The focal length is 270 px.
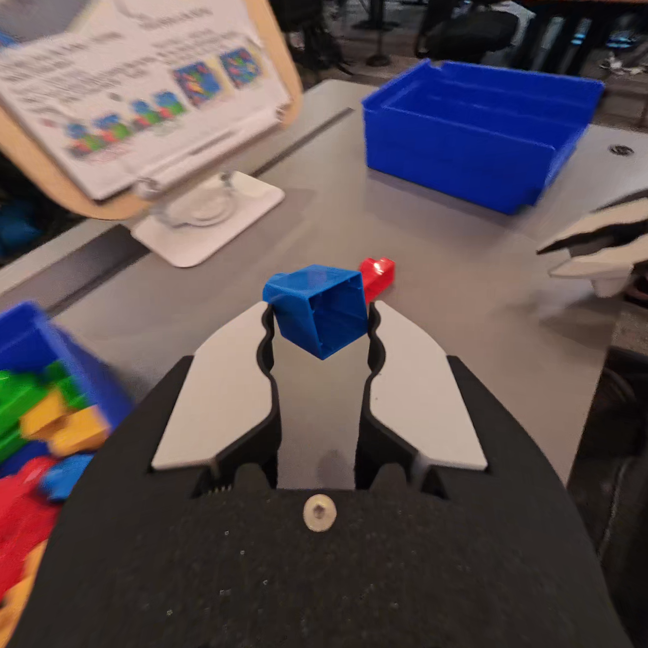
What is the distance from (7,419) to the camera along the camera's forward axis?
0.255 m

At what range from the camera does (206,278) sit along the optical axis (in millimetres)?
390

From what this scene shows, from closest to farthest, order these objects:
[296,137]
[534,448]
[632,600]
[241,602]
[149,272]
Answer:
[241,602] < [534,448] < [632,600] < [149,272] < [296,137]

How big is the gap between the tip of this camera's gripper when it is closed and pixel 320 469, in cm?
17.8

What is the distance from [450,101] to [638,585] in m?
0.696

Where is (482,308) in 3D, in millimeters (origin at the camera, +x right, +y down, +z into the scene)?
(190, -19, 326)

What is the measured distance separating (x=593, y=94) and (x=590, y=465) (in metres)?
0.510

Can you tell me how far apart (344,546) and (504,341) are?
12.72 inches

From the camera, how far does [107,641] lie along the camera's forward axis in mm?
36

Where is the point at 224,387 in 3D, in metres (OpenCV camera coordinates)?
(-0.029, 0.019, 0.079)

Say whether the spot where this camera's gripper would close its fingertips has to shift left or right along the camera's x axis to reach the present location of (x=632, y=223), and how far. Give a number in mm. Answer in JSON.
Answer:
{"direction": "right", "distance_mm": 289}

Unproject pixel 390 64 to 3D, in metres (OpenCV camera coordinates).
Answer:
(0.669, -2.605, 2.730)

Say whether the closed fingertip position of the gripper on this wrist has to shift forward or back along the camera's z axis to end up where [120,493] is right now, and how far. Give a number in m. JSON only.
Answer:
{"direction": "back", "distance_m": 0.088}

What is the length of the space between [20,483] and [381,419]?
332mm

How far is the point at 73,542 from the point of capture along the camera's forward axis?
49mm

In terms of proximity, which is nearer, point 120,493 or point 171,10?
point 120,493

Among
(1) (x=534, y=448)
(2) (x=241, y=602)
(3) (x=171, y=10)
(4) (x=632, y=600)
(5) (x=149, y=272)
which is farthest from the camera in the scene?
(5) (x=149, y=272)

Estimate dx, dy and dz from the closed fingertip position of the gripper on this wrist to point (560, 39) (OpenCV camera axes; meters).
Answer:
(1.037, -1.239, 1.050)

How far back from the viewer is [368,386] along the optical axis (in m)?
0.080

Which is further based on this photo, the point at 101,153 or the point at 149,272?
the point at 149,272

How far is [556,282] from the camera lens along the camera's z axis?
0.336 meters

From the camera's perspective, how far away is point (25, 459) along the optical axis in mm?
271

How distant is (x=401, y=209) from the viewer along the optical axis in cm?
43.6

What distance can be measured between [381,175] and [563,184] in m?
0.289

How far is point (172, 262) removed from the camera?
0.409m

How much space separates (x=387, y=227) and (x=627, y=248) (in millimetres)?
259

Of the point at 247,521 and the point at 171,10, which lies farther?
the point at 171,10
